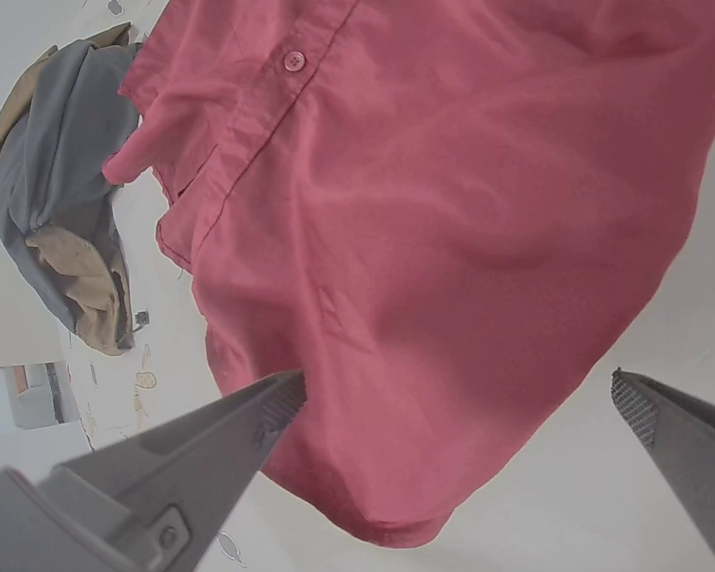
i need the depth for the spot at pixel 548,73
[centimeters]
Depth: 8.5cm.
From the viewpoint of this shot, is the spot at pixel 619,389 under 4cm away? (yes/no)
No.
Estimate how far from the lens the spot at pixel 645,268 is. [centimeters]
About 7.9cm.
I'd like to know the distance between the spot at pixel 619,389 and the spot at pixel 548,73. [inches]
roughly 4.3in
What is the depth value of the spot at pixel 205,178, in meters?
About 0.206m from the camera.
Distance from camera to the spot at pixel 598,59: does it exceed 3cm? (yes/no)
Yes.
